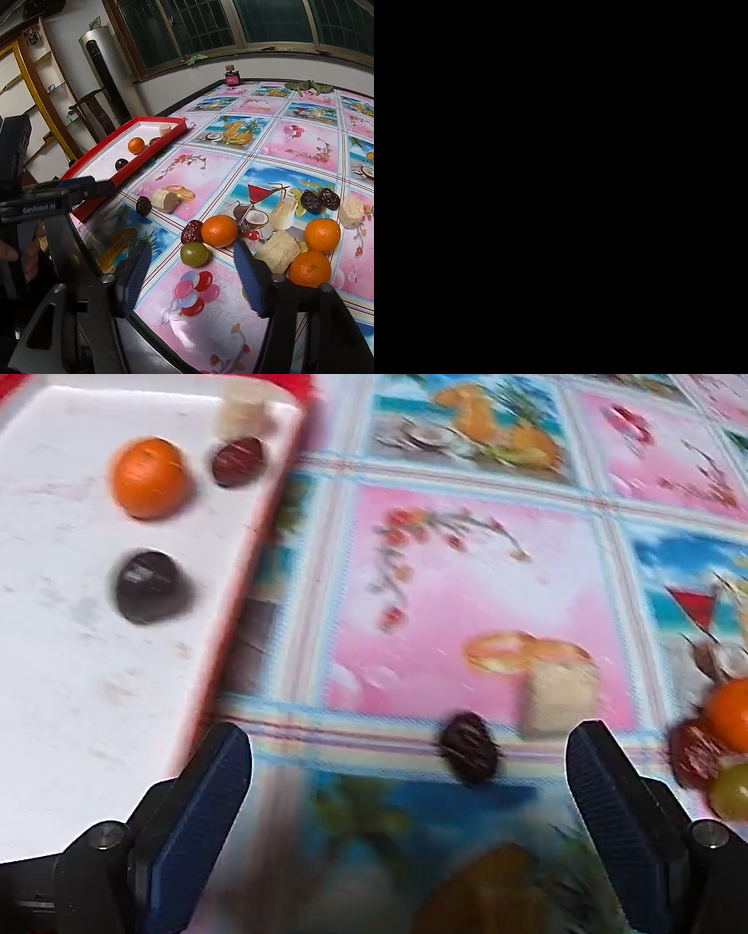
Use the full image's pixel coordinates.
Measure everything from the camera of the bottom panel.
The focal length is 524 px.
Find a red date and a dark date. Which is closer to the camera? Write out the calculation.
Red date: pixel (239, 462), depth ≈ 23.4 cm
Dark date: pixel (473, 758), depth ≈ 16.3 cm
Comparison: 16.3 < 23.4
Closer: dark date
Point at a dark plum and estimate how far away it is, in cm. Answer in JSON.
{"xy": [150, 587], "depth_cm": 17.5}
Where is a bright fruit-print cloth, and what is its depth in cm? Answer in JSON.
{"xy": [468, 578], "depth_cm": 23.1}
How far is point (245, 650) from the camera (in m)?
0.192
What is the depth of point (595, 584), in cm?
23.9
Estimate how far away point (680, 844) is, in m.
0.068
